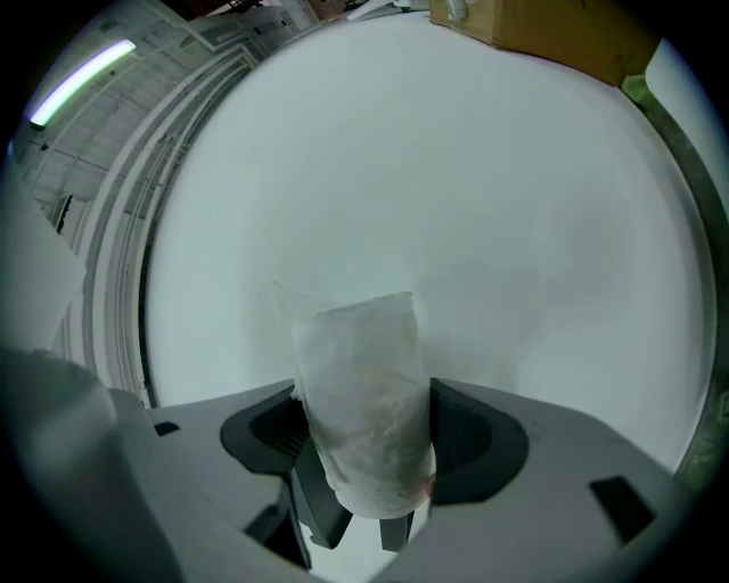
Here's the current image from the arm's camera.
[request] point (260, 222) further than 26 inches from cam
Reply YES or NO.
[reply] NO
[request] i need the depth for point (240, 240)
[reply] 10.9 inches
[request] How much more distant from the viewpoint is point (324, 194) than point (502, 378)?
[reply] 3.5 inches
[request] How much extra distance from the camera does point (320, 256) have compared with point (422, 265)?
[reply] 1.5 inches
